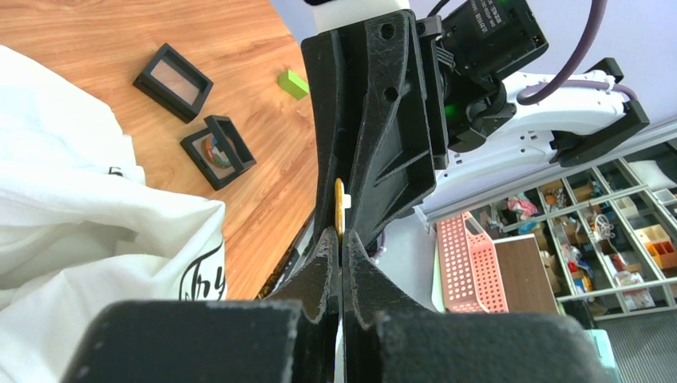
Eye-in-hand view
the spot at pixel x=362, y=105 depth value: 200 mm
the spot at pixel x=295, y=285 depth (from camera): 87 mm
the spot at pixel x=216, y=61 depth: 489 mm
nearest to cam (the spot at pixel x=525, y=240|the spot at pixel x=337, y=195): the spot at pixel x=337, y=195
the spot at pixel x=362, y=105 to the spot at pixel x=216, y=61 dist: 374 mm
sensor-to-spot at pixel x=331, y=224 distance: 172 mm
